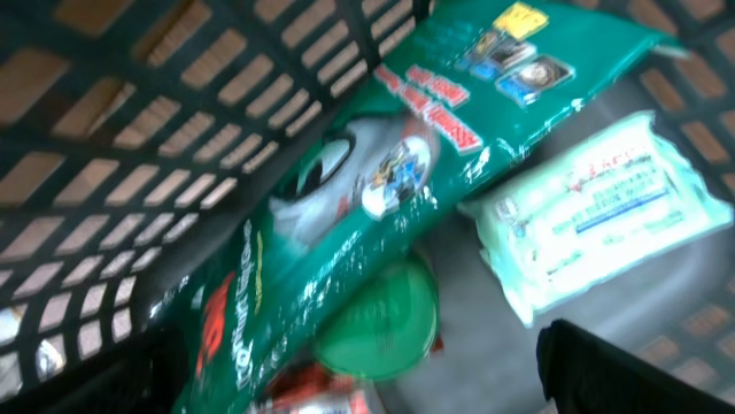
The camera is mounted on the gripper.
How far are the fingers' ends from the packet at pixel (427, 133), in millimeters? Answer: 78mm
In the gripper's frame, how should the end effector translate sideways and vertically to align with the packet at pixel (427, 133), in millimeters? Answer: right: 23mm, then up: 36mm
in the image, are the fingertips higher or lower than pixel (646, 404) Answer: higher
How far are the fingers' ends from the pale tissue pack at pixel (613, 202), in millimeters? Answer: 173mm
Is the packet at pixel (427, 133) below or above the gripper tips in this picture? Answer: above
